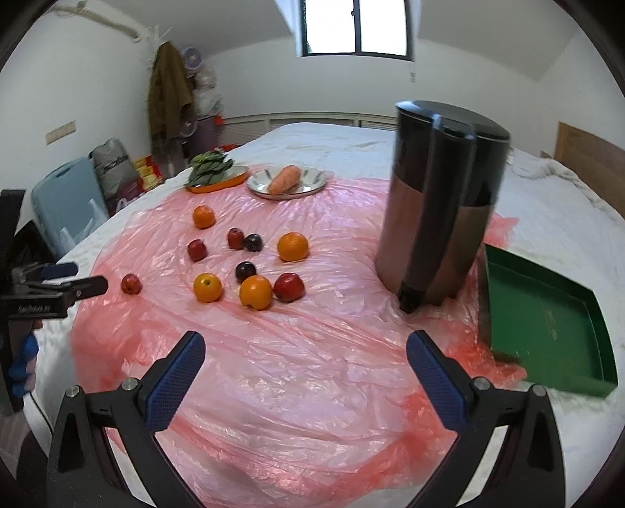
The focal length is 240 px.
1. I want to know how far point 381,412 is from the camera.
roughly 157 mm
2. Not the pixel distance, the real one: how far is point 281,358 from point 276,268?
roughly 143 mm
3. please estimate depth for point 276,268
roughly 324 mm
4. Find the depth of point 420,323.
roughly 239 mm
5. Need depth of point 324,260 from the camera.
roughly 330 mm
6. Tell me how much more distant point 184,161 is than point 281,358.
roughly 1639 mm
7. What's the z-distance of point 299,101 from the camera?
roughly 1705 mm
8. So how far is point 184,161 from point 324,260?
roughly 2088 mm
